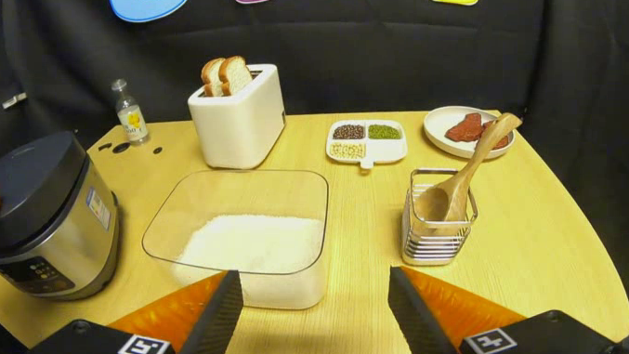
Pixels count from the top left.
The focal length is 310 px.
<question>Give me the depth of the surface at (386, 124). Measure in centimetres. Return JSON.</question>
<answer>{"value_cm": 64.9}</answer>
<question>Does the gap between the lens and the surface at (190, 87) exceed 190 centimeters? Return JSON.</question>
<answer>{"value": false}</answer>
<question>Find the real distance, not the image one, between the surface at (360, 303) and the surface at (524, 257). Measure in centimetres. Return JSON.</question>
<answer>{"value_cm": 24.3}</answer>
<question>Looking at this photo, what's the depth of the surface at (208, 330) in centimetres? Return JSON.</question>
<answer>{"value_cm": 9.2}</answer>
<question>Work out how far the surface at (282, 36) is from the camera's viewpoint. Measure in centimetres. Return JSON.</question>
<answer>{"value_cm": 69.1}</answer>
